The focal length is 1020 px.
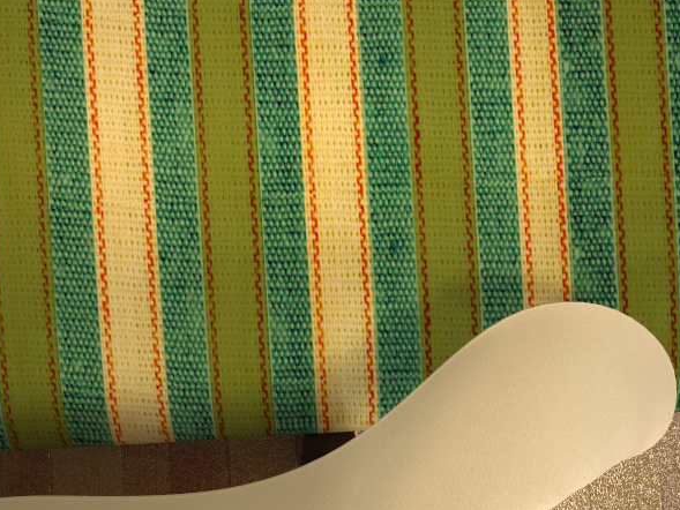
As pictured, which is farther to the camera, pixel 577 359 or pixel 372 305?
pixel 372 305

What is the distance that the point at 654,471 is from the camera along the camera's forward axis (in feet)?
4.17

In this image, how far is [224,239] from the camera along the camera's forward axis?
925 millimetres

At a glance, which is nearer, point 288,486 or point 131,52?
point 288,486

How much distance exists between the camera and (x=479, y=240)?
93 centimetres

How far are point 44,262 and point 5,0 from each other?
0.24 metres

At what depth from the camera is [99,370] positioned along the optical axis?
3.03ft

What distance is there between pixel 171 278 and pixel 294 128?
18 centimetres

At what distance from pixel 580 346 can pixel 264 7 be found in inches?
16.8

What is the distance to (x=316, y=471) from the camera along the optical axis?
0.74 metres

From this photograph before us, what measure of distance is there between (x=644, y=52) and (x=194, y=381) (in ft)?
1.66

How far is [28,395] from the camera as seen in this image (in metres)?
0.92

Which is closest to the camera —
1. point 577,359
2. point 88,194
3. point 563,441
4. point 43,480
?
point 563,441

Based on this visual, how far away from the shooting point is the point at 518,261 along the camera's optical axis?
0.93 m

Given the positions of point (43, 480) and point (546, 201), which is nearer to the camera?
point (546, 201)

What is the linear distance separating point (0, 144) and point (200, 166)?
0.18 meters

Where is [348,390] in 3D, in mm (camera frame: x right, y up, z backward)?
(7, -124, -933)

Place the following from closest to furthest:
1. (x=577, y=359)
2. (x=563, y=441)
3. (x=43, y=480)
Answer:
(x=563, y=441) < (x=577, y=359) < (x=43, y=480)

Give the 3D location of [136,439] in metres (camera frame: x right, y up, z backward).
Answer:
(-0.19, -0.17, -0.95)

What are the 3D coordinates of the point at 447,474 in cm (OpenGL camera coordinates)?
(6, -13, -61)

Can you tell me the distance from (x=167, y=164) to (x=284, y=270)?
0.14 m

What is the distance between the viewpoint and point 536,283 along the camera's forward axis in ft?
3.05

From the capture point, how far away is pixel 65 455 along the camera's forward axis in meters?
1.26
